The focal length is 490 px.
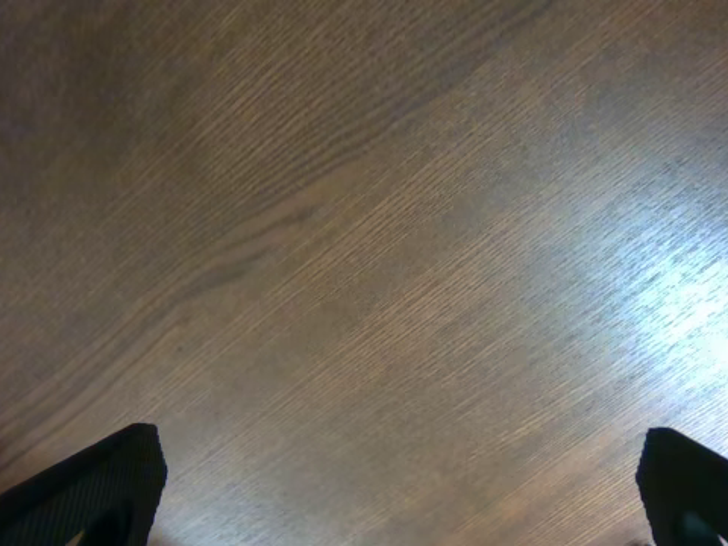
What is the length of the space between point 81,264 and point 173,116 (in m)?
0.10

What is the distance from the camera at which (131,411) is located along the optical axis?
12.26 inches

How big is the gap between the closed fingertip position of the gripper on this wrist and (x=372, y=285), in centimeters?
18.7

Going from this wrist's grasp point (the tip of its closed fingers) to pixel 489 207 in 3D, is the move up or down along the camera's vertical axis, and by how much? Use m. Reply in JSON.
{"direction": "up", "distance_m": 0.070}

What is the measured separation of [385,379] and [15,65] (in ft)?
0.83

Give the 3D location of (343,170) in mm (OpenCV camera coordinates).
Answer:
(-10, -54, 263)

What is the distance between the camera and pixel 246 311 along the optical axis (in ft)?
0.95

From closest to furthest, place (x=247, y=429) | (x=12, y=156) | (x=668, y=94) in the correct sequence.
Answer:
(x=668, y=94)
(x=12, y=156)
(x=247, y=429)

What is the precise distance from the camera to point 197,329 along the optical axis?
0.963ft

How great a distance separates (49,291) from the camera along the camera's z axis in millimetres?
291

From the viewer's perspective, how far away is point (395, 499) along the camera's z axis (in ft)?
1.05

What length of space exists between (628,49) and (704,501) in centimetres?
23.7

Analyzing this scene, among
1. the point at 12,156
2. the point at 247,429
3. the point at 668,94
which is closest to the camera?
the point at 668,94

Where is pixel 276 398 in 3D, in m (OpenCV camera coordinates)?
(-0.052, 0.076, 0.304)

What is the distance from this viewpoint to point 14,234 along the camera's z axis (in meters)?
0.28

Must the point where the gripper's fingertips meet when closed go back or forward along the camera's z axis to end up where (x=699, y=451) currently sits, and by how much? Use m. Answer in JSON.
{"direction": "back", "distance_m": 0.019}

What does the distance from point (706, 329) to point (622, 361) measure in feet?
0.17

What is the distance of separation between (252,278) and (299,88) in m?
0.11

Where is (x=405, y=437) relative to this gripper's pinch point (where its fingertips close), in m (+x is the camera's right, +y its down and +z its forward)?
(0.020, 0.069, 0.213)

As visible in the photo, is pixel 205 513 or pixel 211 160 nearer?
pixel 211 160

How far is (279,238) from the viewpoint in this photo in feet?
0.90

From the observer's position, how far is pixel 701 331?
0.910ft

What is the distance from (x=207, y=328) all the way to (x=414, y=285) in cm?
12.3

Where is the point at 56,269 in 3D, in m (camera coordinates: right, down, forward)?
(-0.171, -0.002, 0.287)

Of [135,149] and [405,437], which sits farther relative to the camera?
[405,437]

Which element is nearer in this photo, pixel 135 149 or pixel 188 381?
pixel 135 149

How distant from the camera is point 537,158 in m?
0.26
